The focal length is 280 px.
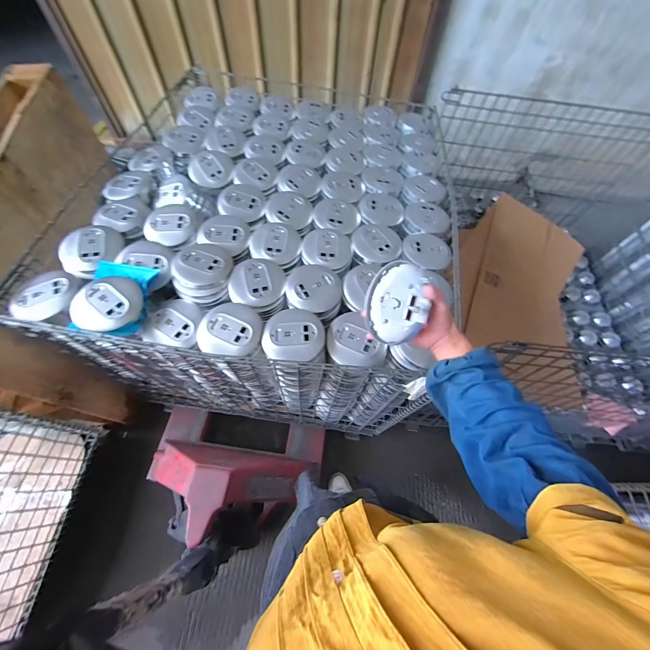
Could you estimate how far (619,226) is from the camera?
1.421 m

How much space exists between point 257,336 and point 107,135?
2518mm

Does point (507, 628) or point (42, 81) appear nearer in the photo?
point (507, 628)

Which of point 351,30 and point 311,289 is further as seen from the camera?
point 351,30

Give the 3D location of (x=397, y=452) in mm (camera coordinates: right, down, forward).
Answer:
(343, 598, 1337)

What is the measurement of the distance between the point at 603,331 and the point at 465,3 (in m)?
1.738

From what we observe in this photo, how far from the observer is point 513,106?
1.206m

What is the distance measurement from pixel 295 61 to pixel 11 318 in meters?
1.880

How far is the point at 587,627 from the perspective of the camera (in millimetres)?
169

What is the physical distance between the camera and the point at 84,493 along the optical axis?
1088mm

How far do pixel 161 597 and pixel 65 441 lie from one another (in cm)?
79.3

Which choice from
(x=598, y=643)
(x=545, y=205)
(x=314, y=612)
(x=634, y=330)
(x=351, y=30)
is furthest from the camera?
(x=545, y=205)

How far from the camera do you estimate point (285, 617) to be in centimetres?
23.0

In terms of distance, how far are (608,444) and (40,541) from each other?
230.0 cm

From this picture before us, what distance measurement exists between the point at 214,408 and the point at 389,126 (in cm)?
134.8

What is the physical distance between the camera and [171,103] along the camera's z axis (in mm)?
1091

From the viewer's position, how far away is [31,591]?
2.979 feet

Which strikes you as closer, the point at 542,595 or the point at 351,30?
the point at 542,595

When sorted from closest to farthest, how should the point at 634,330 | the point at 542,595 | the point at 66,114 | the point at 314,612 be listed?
the point at 542,595, the point at 314,612, the point at 66,114, the point at 634,330

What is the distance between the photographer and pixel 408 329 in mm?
447

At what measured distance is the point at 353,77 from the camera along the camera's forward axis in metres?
1.662

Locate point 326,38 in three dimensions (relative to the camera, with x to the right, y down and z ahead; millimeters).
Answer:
(7, -1545, 1535)

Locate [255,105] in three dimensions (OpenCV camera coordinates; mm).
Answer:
(-270, -851, 1103)
